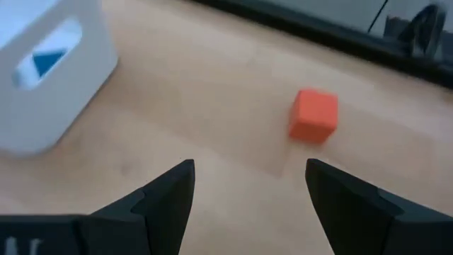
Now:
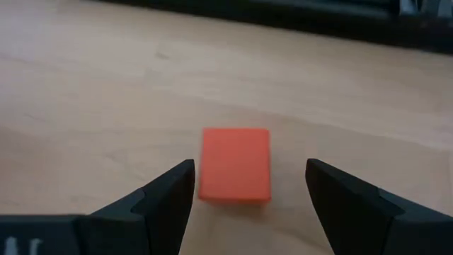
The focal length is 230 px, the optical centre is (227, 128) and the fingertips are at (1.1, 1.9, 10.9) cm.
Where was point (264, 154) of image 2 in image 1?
[334, 107]
